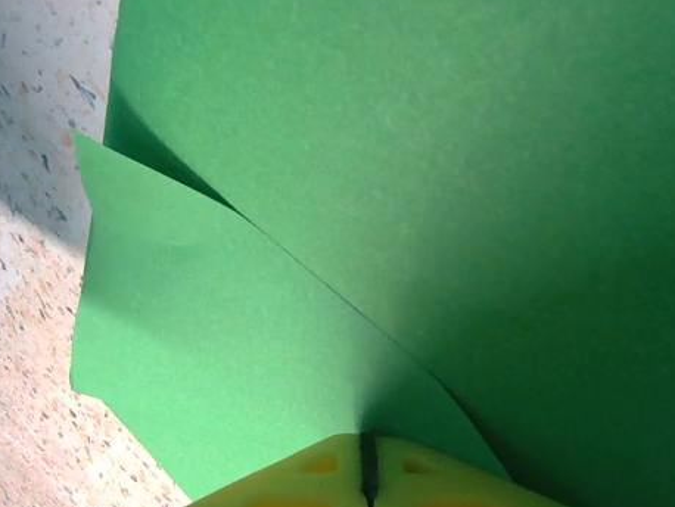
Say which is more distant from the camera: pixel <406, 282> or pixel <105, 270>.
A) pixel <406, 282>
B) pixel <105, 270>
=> B
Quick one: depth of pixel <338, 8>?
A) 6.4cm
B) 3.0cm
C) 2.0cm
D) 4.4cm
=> A
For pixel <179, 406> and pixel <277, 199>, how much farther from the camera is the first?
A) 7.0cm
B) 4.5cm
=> B
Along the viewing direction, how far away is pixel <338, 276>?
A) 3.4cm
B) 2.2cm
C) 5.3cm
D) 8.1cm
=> D
